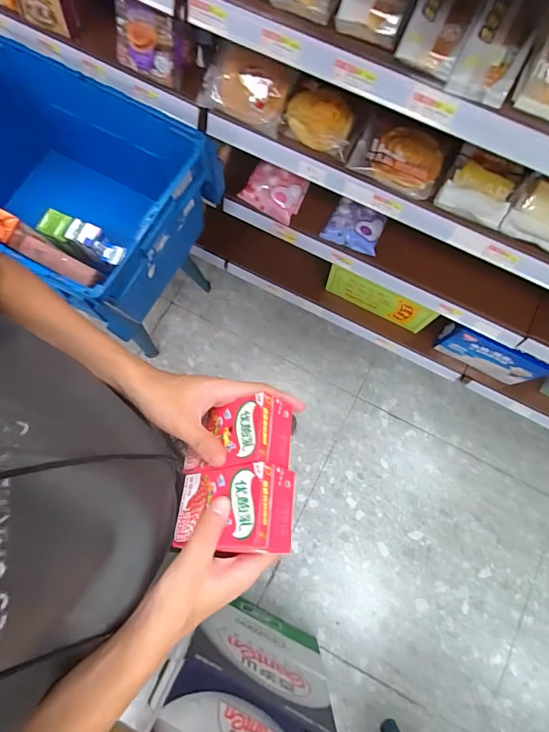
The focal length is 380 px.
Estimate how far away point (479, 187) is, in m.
0.719
